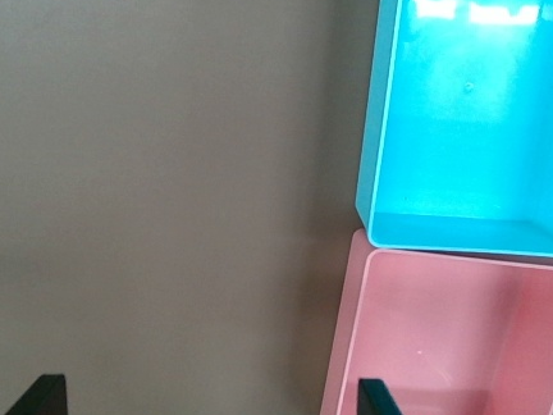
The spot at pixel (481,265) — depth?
62.2 centimeters

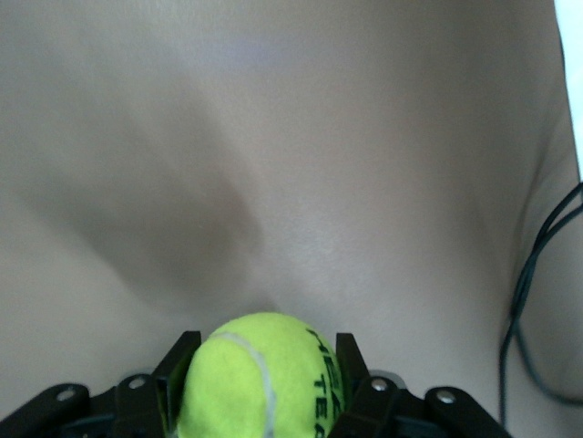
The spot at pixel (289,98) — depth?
18.9 centimeters

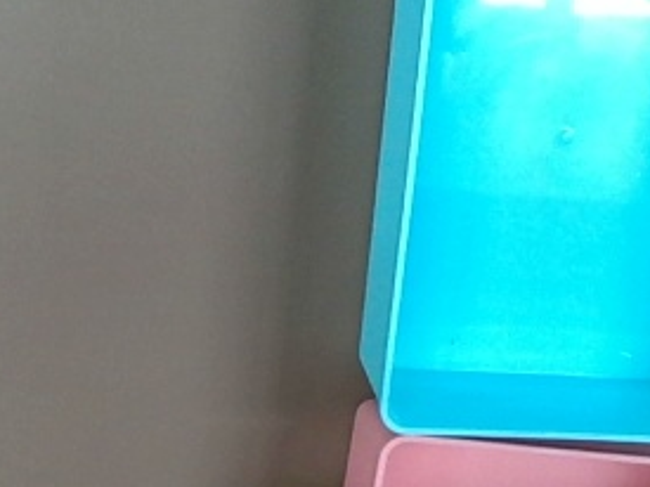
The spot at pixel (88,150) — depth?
54.7 centimeters

